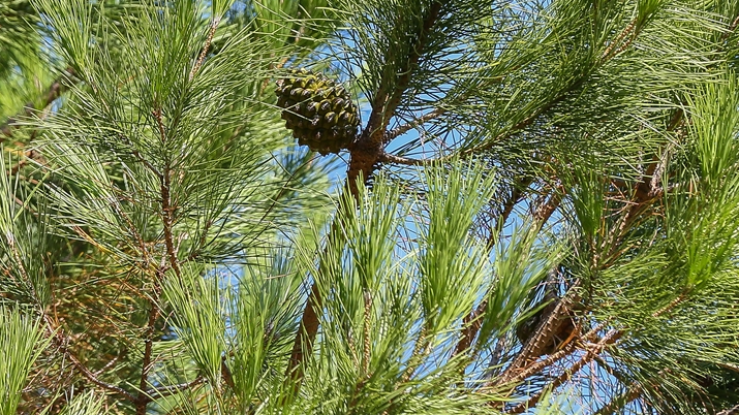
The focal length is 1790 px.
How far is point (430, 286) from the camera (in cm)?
117.7
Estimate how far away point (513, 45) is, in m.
1.32
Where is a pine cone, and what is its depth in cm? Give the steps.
Pixel: (317, 112)
Endpoints: (281, 74), (349, 145)
Apparent span = sqrt((349 - 281)^2 + (145 - 74)^2) = 98 px
True span: about 7.4 cm
Depth = focal length * true span / apparent span = 1790 * 7.4 / 98 = 135.2 cm
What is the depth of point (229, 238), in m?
1.39
